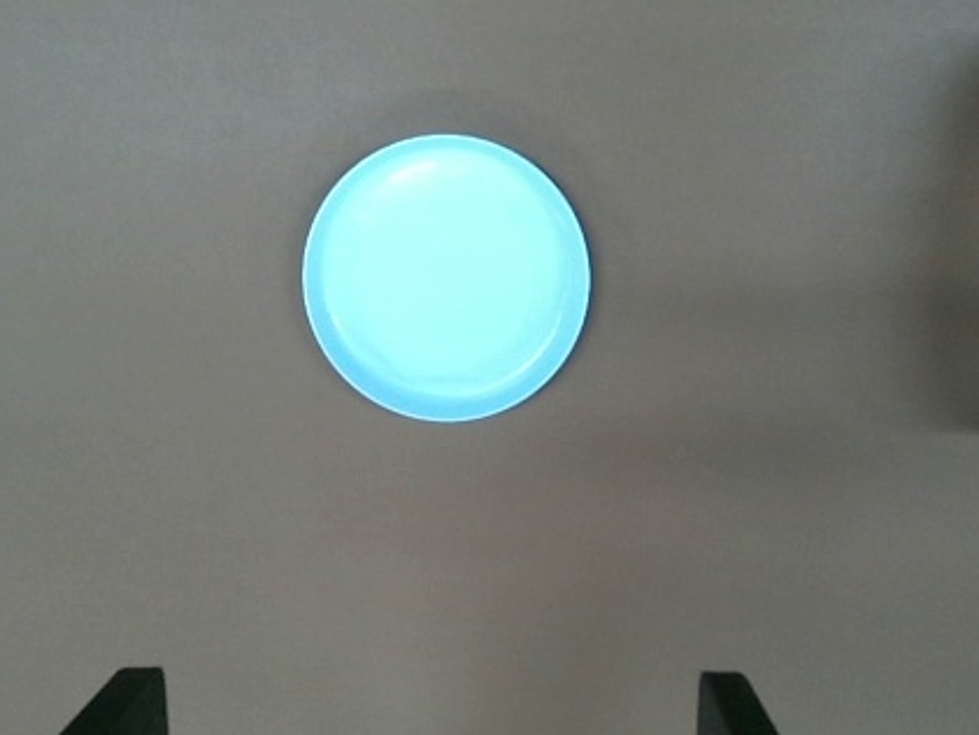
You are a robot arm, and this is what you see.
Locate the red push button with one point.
No red push button in view.

Locate an empty blue plate and estimate the distance from the camera (centimeters).
column 447, row 275, 59.5 cm

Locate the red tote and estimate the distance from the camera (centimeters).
Not in frame.

